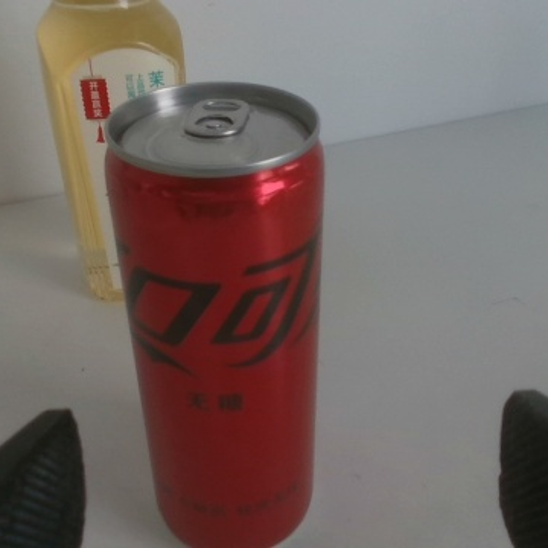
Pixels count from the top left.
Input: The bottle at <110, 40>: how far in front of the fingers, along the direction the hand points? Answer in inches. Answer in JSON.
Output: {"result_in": 7.8}
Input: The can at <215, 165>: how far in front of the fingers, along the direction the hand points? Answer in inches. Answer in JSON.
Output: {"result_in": 2.2}
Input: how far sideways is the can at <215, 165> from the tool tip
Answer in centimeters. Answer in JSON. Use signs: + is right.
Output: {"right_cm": -1.7}
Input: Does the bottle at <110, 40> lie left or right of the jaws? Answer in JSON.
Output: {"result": "left"}
